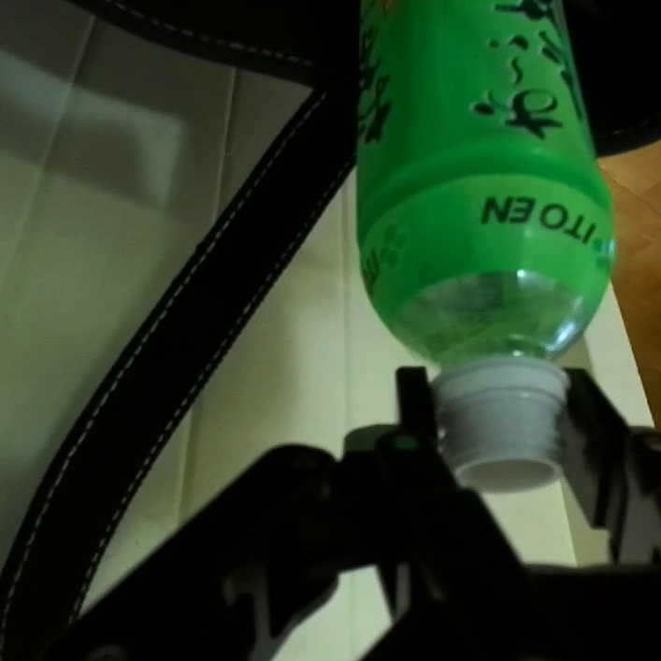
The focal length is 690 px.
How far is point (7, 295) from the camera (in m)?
0.265
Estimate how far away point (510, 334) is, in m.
0.159
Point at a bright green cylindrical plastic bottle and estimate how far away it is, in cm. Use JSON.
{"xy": [483, 178], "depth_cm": 15.3}
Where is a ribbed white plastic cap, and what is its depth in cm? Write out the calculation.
Location: (500, 436)
Endpoints: (500, 357), (505, 492)
Apparent size = √((505 - 500)² + (492 - 357)²) = 135 px
Physical size ≈ 3.0 cm
Distance from the camera = focal length · physical size / apparent size = 690 · 3.0 / 135 = 15.3 cm
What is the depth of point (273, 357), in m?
0.343
